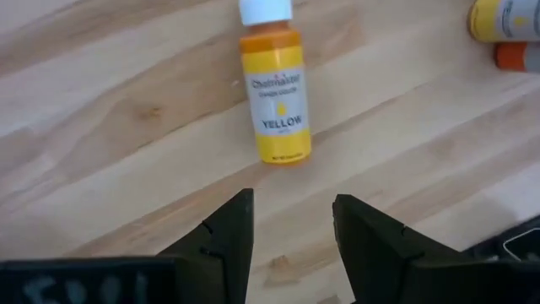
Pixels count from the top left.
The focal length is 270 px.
If I'm looking through this camera, how far away is the yellow bottle at <275, 100> (centimeters)? A rough figure will do. About 15 centimetres
If I'm looking through this camera, how far away is the spot at <302, 225> (centimeters)? A rough figure will do. About 23 centimetres
If I'm looking through this camera, how far away is the spot at <270, 230> (centimeters)? A rough figure will do. About 22 centimetres
